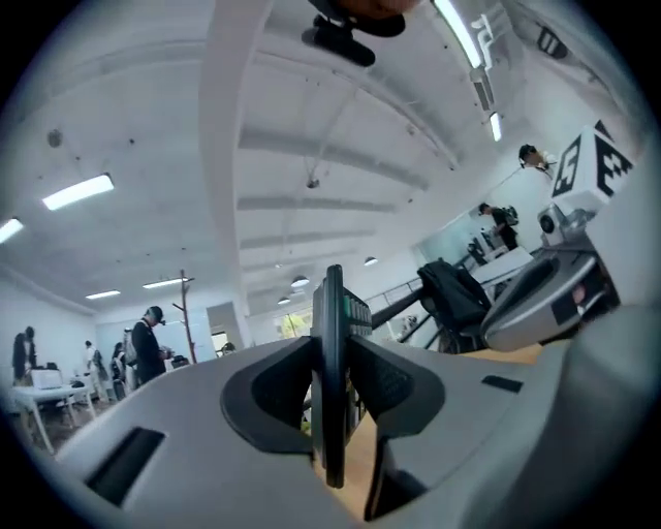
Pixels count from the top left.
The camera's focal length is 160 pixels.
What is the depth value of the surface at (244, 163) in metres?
2.30 m.
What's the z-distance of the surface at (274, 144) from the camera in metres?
2.07 m.
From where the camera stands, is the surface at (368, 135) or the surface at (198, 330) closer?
The surface at (368, 135).
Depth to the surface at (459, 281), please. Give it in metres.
1.10 m.
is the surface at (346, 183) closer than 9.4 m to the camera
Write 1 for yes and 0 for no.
1
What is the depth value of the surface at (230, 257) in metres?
1.90 m.
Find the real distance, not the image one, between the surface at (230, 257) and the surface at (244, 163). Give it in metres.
1.74 m.
